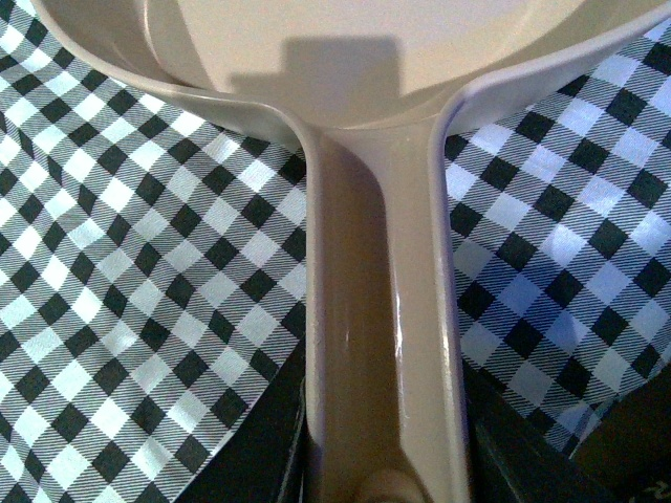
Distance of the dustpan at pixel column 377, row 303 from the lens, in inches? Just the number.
3.5
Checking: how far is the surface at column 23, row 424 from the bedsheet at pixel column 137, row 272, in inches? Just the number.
2.7
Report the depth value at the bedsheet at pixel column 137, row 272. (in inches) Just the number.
6.4
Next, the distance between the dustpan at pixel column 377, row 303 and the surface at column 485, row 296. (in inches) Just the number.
2.6
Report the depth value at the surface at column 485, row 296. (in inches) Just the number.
5.5
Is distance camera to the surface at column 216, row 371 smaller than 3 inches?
No
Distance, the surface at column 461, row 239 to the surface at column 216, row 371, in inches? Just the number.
3.8
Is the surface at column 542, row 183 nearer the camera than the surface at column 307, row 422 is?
No
